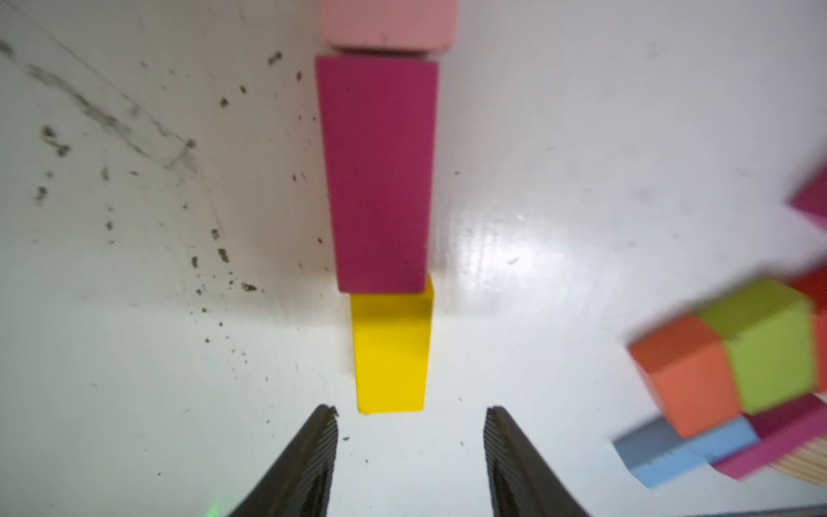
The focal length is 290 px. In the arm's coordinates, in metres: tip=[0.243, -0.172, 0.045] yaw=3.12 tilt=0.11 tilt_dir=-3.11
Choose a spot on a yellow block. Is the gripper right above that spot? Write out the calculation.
Yellow block: at (390, 353)
Going straight down, the gripper lands at: (407, 375)
Gap right in the picture ≈ -0.006 m
Gap up in the picture ≈ 0.011 m
Picture right, in the arm's axes = (cos(yaw), sin(yaw)) = (cos(3.12), sin(3.12)) = (-1.000, 0.022)
Picture up, in the arm's axes = (-sin(yaw), cos(yaw)) = (-0.022, -1.000)
Move = gap right × picture right + gap up × picture up = -0.006 × (-1.000, 0.022) + 0.011 × (-0.022, -1.000) = (0.006, -0.011) m
Goal = tip + move = (0.243, -0.172) + (0.006, -0.011) = (0.249, -0.183) m
Length of the move = √(0.006² + (-0.011)²) = 0.013 m
Lined up (within 0.02 m)? 0.013 < 0.02, so yes
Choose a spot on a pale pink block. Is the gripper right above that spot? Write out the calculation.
Pale pink block: at (387, 22)
Going straight down, the gripper lands at: (407, 375)
Gap right in the picture ≈ -0.003 m
Gap up in the picture ≈ 0.103 m
Picture right, in the arm's axes = (cos(yaw), sin(yaw)) = (cos(3.12), sin(3.12)) = (-1.000, 0.022)
Picture up, in the arm's axes = (-sin(yaw), cos(yaw)) = (-0.022, -1.000)
Move = gap right × picture right + gap up × picture up = -0.003 × (-1.000, 0.022) + 0.103 × (-0.022, -1.000) = (0.001, -0.103) m
Goal = tip + move = (0.243, -0.172) + (0.001, -0.103) = (0.244, -0.275) m
Length of the move = √(0.001² + (-0.103)²) = 0.103 m
Lined up (within 0.02 m)? 0.103 ≥ 0.02, so no
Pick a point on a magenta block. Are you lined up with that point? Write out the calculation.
Magenta block: at (378, 175)
Going straight down, the gripper lands at: (407, 375)
Gap right in the picture ≈ -0.007 m
Gap up in the picture ≈ 0.072 m
Picture right, in the arm's axes = (cos(yaw), sin(yaw)) = (cos(3.12), sin(3.12)) = (-1.000, 0.022)
Picture up, in the arm's axes = (-sin(yaw), cos(yaw)) = (-0.022, -1.000)
Move = gap right × picture right + gap up × picture up = -0.007 × (-1.000, 0.022) + 0.072 × (-0.022, -1.000) = (0.005, -0.072) m
Goal = tip + move = (0.243, -0.172) + (0.005, -0.072) = (0.248, -0.244) m
Length of the move = √(0.005² + (-0.072)²) = 0.072 m
Lined up (within 0.02 m)? 0.072 ≥ 0.02, so no
